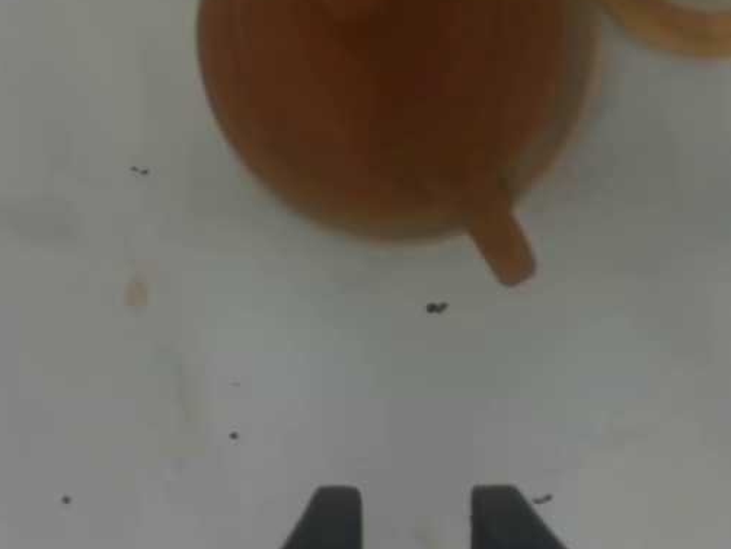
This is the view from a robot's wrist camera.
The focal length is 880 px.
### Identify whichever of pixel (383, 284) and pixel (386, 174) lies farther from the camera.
pixel (383, 284)

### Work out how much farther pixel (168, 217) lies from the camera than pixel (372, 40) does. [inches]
~3.4 inches

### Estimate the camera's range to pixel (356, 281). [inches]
~10.3 inches

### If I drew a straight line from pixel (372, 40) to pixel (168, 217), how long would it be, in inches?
~4.3 inches

